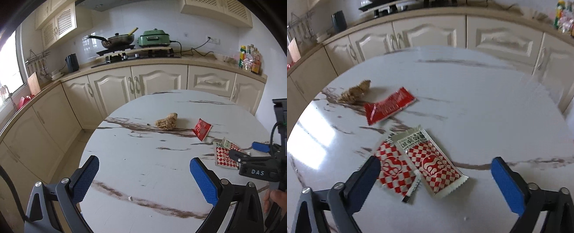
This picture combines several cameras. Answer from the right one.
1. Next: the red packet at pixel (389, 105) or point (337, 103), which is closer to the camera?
That's the red packet at pixel (389, 105).
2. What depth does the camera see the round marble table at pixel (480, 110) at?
184 millimetres or so.
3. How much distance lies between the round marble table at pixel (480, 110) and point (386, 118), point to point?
137 millimetres
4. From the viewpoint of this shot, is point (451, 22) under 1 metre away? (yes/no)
yes
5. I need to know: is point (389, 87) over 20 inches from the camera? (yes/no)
no
